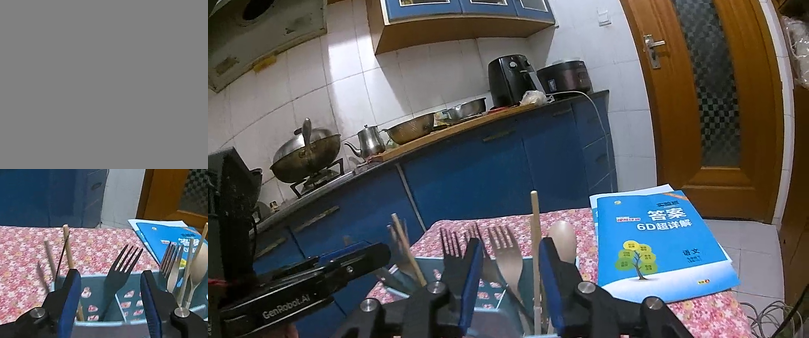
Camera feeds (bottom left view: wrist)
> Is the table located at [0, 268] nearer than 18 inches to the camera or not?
yes
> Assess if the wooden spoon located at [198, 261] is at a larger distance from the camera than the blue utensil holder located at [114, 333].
yes
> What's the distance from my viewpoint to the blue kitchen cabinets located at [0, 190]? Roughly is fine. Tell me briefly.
Looks like 22 inches.
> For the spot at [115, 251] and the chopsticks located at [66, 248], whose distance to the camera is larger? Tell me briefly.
Probably the spot at [115, 251].
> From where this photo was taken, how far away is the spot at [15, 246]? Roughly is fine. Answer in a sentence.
I'd estimate 15 inches.
